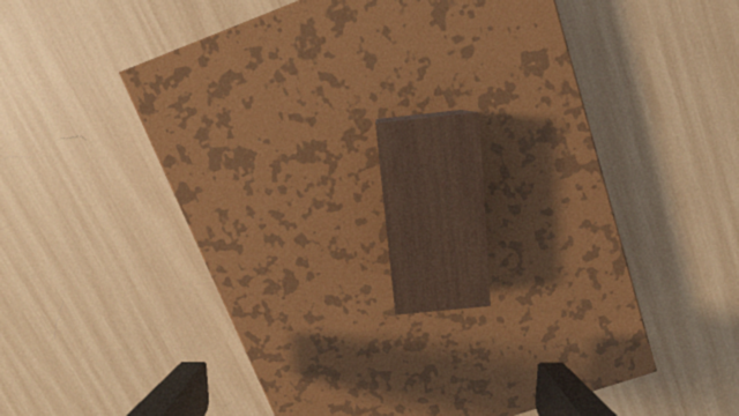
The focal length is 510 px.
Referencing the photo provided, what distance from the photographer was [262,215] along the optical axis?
14.0 cm

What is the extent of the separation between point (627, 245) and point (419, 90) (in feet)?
0.321

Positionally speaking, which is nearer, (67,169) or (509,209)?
(509,209)

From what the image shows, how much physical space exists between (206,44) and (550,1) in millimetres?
88

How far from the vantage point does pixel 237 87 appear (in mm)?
133

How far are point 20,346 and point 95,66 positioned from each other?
10.7cm

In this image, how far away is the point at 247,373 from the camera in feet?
0.616

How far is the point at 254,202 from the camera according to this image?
140mm

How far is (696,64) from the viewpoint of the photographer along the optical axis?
0.162 metres

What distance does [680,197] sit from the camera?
0.562 ft

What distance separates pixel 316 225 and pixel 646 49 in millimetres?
119

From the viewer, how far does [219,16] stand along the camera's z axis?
0.161 metres

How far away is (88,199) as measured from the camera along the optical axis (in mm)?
175

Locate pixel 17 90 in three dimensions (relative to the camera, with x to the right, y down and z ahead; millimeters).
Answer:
(-116, -39, 167)

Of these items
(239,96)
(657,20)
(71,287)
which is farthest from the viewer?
(71,287)

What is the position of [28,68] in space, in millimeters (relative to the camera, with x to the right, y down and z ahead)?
(-112, -46, 166)

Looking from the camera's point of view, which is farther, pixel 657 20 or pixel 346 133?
pixel 657 20
